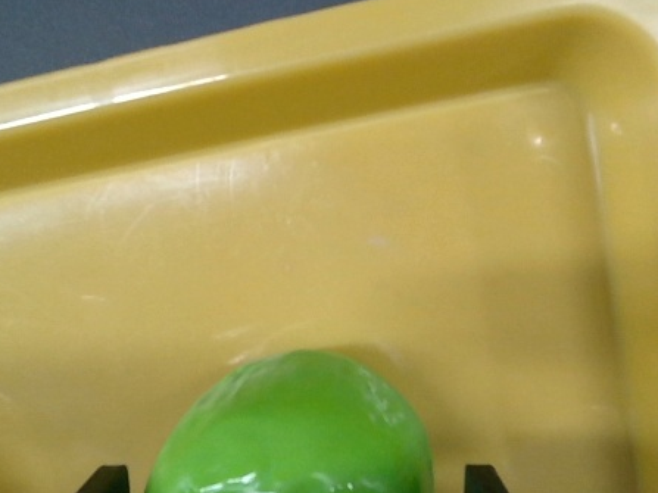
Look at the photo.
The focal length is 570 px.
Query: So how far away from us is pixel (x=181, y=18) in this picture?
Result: 18.7 cm
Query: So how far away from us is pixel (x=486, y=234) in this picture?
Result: 17.9 cm
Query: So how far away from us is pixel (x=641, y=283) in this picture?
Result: 16.6 cm
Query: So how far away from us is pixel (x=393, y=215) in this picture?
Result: 18.2 cm
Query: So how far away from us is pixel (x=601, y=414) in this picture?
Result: 17.8 cm
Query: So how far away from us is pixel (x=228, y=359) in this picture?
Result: 18.9 cm
